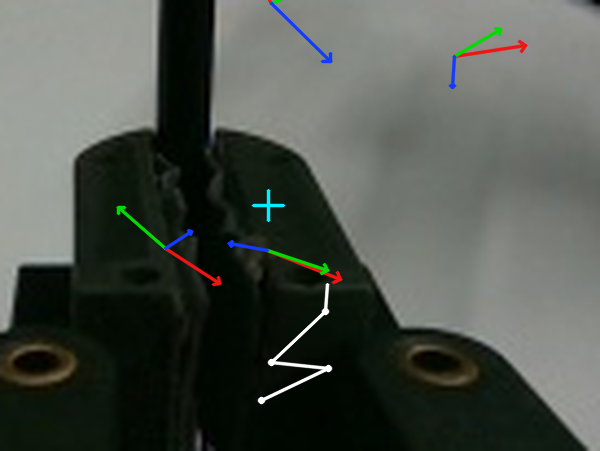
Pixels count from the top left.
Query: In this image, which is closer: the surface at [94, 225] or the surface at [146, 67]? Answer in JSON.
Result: {"answer": "surface at [94, 225]"}
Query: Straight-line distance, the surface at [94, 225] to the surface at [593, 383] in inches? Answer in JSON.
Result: {"answer_in": 9.4}
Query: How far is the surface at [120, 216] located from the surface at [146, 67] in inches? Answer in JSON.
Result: {"answer_in": 9.8}
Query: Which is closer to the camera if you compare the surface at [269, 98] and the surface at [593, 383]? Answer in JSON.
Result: {"answer": "surface at [593, 383]"}
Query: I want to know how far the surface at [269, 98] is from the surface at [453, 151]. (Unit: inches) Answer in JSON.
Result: {"answer_in": 2.8}
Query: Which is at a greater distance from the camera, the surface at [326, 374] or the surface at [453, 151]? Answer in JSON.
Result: {"answer": "surface at [453, 151]"}
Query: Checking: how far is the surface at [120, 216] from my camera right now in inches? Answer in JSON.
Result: {"answer_in": 3.6}
